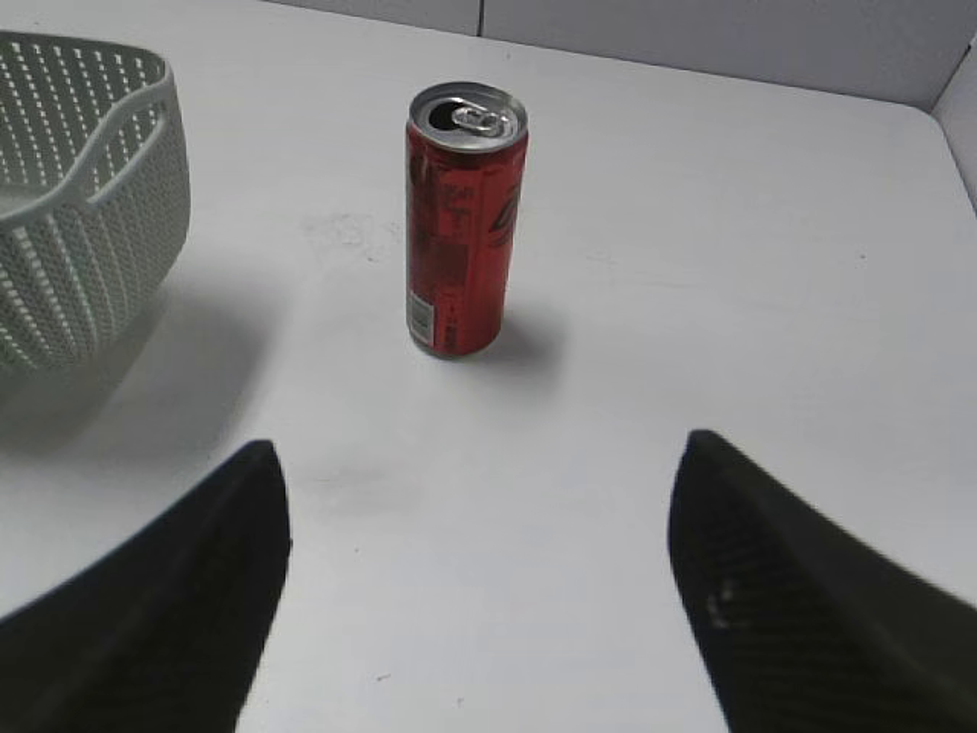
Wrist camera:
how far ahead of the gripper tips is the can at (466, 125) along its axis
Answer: 22.7 centimeters
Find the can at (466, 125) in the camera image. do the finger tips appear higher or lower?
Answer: Lower
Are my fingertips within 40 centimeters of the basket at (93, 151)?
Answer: Yes
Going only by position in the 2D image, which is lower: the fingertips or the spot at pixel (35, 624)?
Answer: The spot at pixel (35, 624)
